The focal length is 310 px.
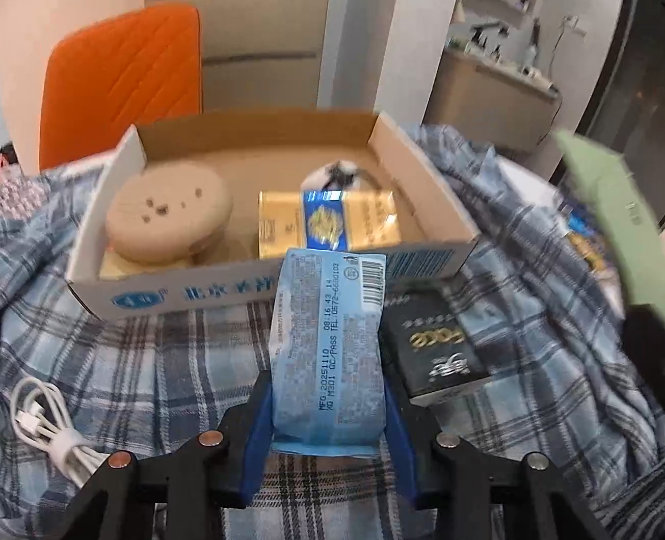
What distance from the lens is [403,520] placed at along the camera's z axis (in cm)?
10.5

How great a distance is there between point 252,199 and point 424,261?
13.3 centimetres

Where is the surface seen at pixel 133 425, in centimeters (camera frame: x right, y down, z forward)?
(-9.2, 7.0, 11.0)

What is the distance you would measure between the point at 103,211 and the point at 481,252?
10.93 inches

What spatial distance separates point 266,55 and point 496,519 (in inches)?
40.82

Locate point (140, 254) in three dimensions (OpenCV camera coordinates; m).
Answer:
(-0.102, -0.010, 0.144)

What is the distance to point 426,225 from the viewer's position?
0.23 metres

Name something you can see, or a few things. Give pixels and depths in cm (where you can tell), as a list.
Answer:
- blue band (326, 221)
- blue plaid cloth (133, 367): 13.4 cm

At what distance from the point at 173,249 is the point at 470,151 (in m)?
0.34

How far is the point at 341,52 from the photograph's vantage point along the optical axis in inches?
47.64

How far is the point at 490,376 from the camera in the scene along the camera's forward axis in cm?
13.2

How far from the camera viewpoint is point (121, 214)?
149 millimetres

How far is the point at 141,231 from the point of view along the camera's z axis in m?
0.14

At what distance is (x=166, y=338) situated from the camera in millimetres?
150

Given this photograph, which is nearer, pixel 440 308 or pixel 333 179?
pixel 440 308

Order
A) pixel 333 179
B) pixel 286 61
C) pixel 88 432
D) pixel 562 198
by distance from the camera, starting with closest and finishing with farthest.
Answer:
1. pixel 88 432
2. pixel 333 179
3. pixel 562 198
4. pixel 286 61

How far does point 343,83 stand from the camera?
1.26 meters

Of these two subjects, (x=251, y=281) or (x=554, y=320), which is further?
(x=554, y=320)
